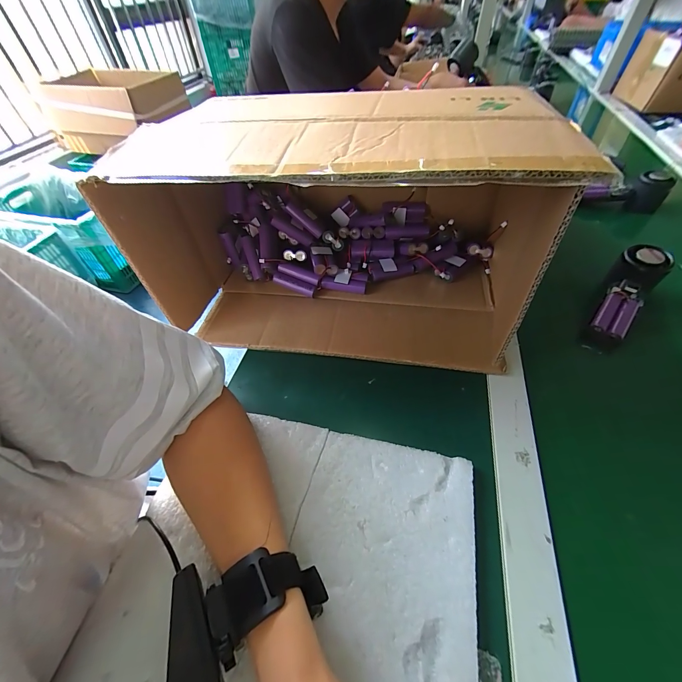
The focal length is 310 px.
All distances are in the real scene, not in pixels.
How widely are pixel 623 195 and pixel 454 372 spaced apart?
545 millimetres

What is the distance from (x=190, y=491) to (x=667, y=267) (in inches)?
23.82

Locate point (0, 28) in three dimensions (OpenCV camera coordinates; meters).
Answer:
(-1.594, -1.462, 1.452)

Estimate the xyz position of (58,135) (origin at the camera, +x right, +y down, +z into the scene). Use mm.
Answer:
(-1557, -1133, 1707)

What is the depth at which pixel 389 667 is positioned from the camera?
0.684ft

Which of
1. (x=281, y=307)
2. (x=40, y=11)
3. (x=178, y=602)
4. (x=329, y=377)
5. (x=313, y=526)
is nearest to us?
(x=178, y=602)

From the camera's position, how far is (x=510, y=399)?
344 millimetres

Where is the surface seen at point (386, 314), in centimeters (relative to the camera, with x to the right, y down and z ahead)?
(6.2, -3.6, 42.5)

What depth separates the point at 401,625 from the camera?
22.1cm

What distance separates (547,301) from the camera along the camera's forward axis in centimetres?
74.3

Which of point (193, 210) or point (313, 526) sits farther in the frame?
point (193, 210)

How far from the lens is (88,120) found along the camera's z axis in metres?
1.651

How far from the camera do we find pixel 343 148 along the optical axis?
25.1 cm

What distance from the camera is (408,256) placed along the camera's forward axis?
1.539 feet

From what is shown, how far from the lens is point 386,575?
240 mm

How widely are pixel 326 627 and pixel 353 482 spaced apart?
100mm

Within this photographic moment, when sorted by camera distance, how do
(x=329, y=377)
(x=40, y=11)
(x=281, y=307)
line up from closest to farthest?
(x=329, y=377) < (x=281, y=307) < (x=40, y=11)

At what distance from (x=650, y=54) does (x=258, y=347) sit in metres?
1.449

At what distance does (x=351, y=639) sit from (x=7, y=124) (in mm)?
2592

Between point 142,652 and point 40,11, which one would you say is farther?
point 40,11

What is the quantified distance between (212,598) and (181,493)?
79 mm

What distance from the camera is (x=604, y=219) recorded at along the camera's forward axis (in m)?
0.633
